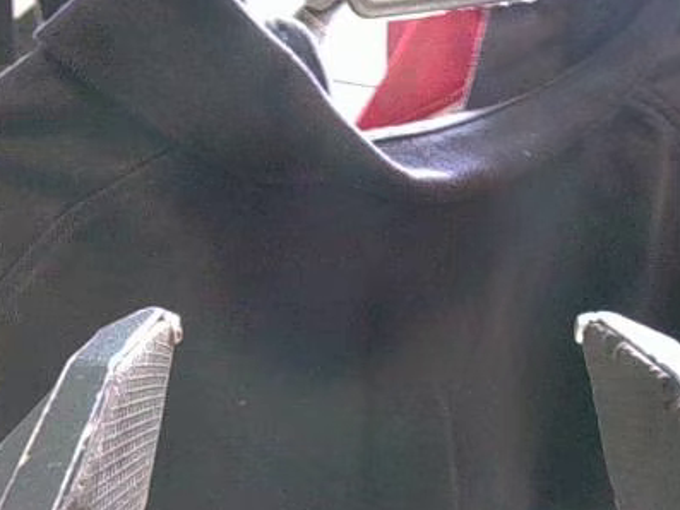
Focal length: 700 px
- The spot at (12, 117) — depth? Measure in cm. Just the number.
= 16.6
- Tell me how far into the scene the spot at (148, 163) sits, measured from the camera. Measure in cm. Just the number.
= 17.5
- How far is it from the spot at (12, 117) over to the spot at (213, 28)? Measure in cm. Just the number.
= 5.5
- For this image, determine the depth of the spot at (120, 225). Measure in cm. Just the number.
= 17.7
